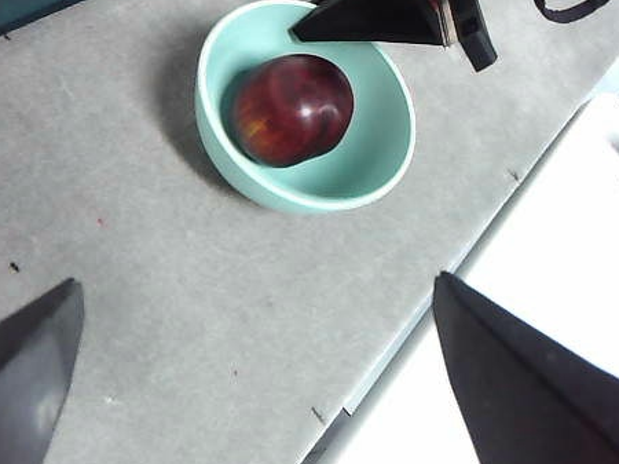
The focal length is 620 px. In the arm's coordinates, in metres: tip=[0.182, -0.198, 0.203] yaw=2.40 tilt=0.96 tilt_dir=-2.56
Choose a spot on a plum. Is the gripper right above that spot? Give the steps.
Plum: at (290, 110)
Where the gripper would land: (122, 423)
Offset right in the picture ~ 0.058 m
Offset up in the picture ~ 0.138 m
Picture right, in the arm's axes = (cos(yaw), sin(yaw)) = (cos(2.40), sin(2.40)) = (-0.737, 0.675)
Picture up, in the arm's axes = (-sin(yaw), cos(yaw)) = (-0.675, -0.737)
Move = offset right * picture right + offset up * picture up = 0.058 * (-0.737, 0.675) + 0.138 * (-0.675, -0.737) = (-0.136, -0.063) m
Target = tip + move = (0.182, -0.198) + (-0.136, -0.063) = (0.046, -0.261) m
Distance to move = sqrt((-0.136)**2 + (-0.063)**2) = 0.150 m
Lined up (within 0.02 m)? 0.150 >= 0.02, so no
